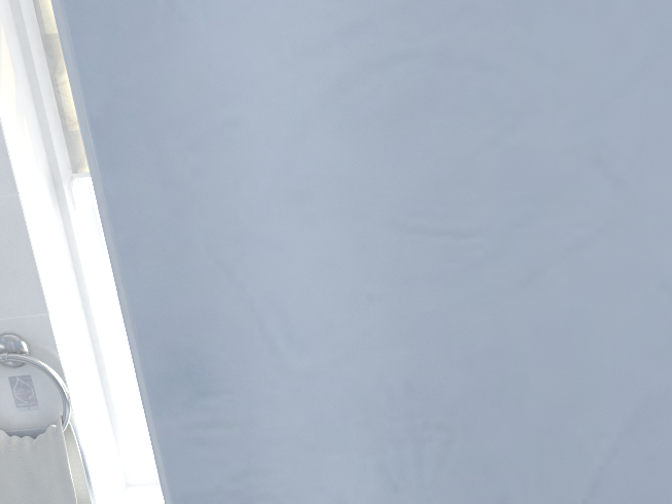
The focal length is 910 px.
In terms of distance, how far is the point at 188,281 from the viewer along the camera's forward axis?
22 cm

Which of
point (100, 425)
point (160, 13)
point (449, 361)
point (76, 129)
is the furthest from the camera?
point (100, 425)

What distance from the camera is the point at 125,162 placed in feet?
0.70

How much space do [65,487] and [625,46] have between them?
257 centimetres

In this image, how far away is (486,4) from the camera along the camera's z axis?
19 cm

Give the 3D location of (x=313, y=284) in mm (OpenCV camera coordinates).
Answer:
(-5, 8, 220)

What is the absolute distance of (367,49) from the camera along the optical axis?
0.20m

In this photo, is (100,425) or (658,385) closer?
(658,385)

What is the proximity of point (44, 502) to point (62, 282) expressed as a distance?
1.99 ft

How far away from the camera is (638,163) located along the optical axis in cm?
20

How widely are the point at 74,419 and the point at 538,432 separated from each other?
2.49 m

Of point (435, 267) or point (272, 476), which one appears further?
point (272, 476)

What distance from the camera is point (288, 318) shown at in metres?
0.22

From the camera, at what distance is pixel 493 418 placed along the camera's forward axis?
0.23 metres

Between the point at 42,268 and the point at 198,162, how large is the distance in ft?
7.70

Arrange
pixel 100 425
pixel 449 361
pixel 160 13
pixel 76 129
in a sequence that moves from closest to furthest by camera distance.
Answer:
pixel 160 13 < pixel 449 361 < pixel 76 129 < pixel 100 425

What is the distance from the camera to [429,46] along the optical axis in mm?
198

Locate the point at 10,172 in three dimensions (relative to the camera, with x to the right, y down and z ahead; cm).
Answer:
(-82, -20, 233)

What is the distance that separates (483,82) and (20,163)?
2.33 metres

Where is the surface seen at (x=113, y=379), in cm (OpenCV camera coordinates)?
(-65, 37, 272)

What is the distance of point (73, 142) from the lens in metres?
2.47

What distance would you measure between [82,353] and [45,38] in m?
0.88

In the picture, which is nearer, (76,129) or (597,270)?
(597,270)
